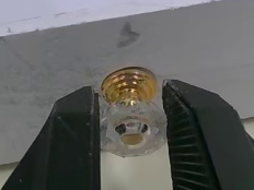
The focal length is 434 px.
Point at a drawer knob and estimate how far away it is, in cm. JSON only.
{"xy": [130, 115], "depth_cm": 9.8}
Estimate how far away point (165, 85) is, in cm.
9.6
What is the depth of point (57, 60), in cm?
9.6
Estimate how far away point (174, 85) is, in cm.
9.3
